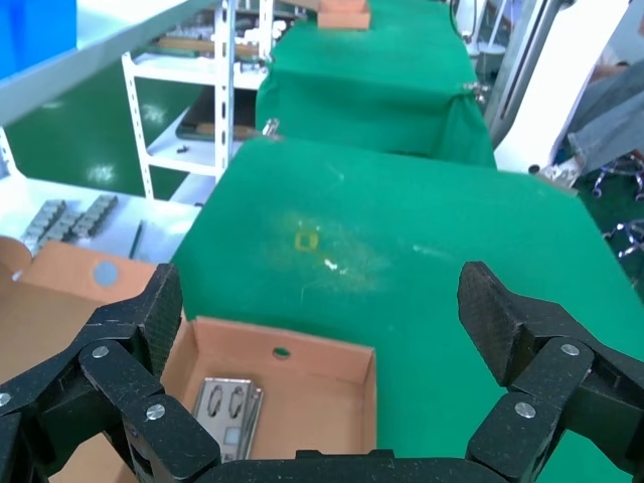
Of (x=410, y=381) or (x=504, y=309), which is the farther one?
(x=410, y=381)

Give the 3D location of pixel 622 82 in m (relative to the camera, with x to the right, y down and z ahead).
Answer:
(1.219, -0.650, 1.875)

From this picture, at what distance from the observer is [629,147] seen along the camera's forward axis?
1669mm

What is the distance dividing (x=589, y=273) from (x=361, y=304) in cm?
32.9

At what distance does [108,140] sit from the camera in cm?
216.9

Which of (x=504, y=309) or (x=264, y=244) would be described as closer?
(x=504, y=309)

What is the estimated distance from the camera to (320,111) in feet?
4.077

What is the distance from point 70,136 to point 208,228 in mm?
2010

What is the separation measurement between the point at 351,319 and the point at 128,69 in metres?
1.140

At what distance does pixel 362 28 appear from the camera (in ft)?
4.969

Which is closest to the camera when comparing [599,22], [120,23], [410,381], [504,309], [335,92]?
[504,309]

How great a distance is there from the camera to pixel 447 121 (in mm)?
1243

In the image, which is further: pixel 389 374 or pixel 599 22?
pixel 599 22

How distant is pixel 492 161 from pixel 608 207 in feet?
5.225

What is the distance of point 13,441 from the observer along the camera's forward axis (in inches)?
2.96

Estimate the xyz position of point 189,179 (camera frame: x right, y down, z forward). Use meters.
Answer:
(-0.554, -0.258, 1.795)

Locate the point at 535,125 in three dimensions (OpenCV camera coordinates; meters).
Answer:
(0.829, -0.453, 1.771)

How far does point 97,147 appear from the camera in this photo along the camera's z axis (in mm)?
2101

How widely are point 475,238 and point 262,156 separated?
0.377m

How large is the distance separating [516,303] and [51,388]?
121 millimetres

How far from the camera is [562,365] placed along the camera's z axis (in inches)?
3.94

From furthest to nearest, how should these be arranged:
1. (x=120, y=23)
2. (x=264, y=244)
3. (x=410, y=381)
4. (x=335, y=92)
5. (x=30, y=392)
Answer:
(x=335, y=92) > (x=264, y=244) > (x=410, y=381) > (x=120, y=23) > (x=30, y=392)

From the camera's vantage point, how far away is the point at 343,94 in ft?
3.961
